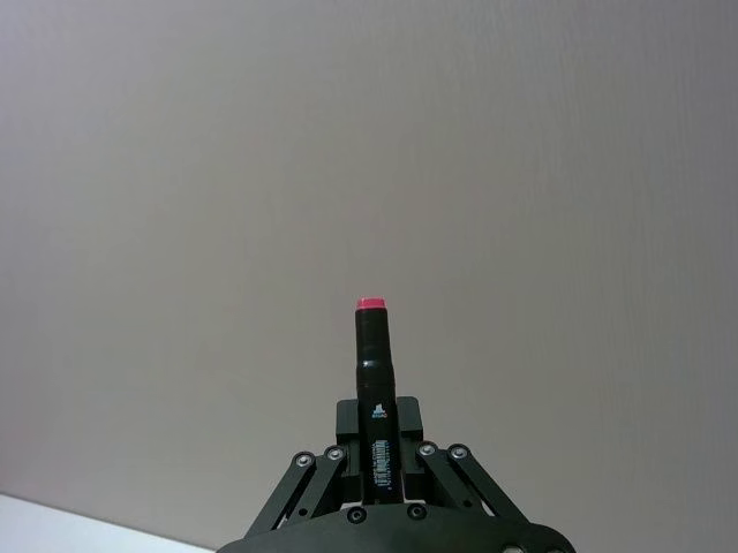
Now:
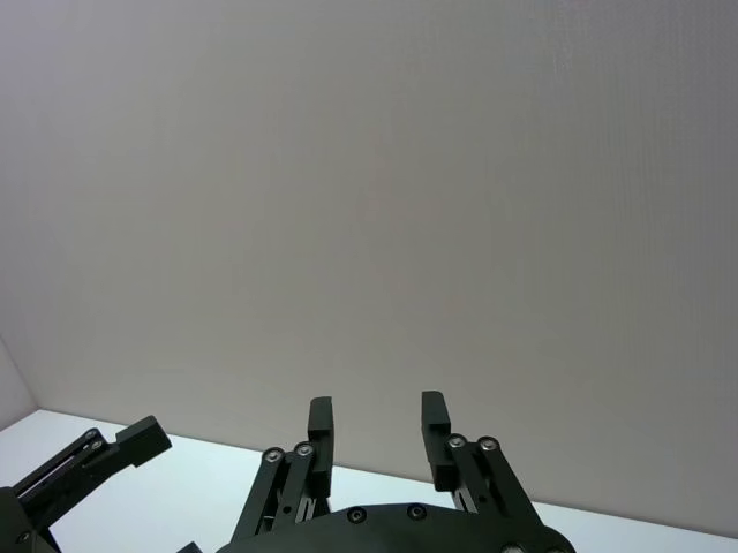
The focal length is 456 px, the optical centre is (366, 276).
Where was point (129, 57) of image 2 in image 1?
[109, 151]
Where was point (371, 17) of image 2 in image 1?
[350, 134]
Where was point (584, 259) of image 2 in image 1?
[570, 385]
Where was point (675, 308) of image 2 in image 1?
[668, 442]
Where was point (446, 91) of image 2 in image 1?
[425, 209]
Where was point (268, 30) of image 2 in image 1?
[247, 137]
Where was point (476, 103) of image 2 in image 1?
[455, 222]
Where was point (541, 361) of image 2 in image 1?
[528, 486]
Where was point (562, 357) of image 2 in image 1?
[550, 484]
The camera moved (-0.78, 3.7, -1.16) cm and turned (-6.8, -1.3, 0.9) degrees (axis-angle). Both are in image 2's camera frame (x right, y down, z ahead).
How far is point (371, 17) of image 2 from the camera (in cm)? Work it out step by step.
Match in image 1: (350, 134)
Lens distortion: small
Corrected for the turn = (350, 134) rotated by (6.8, 1.3, -0.9) degrees = (357, 72)
Disparity in y = 72 - 17 = 55 px
Pixels from centre = 72 - 276 = -204 px
Depth = (focal length * move down - pixels from centre * move ahead) / disparity = (456 * 3.7 - (-204) * (-1.16)) / 55 = (1687.2 - 236.64) / 55 = 1450.56 / 55 = 26.4 cm
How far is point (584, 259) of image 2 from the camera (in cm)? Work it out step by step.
Match in image 1: (570, 385)
Lens distortion: small
Corrected for the turn = (570, 385) rotated by (6.8, 1.3, -0.9) degrees = (579, 327)
Disparity in y = 327 - 259 = 68 px
Pixels from centre = 327 - 276 = 51 px
Depth = (focal length * move down - pixels from centre * move ahead) / disparity = (456 * 3.7 - 51 * (-1.16)) / 68 = (1687.2 - (-59.16)) / 68 = 1746.36 / 68 = 25.7 cm
